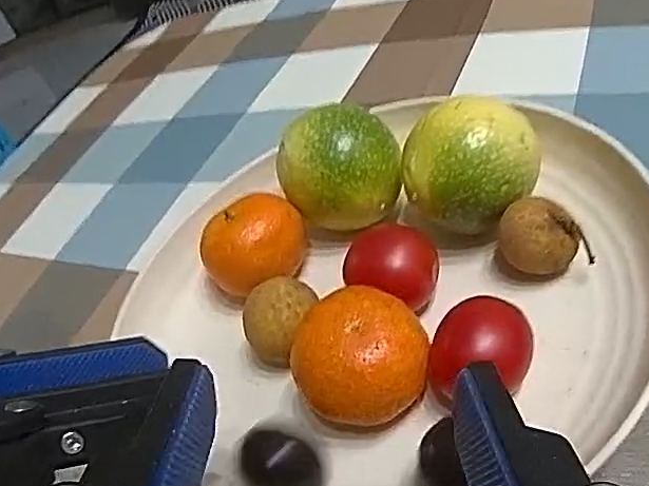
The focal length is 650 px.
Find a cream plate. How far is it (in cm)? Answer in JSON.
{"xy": [605, 325], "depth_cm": 18.7}
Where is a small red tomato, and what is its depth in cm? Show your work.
Location: (394, 257)
Endpoints: (349, 244), (437, 279)
Size in the image = √((437 − 349)² + (279 − 244)²) = 95 px
Actual size ≈ 3.1 cm
Depth = focal length × actual size / size in the image = 650 × 3.1 / 95 = 21.2 cm
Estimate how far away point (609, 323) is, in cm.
18.7
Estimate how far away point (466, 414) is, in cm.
11.0
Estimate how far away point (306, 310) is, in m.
0.214
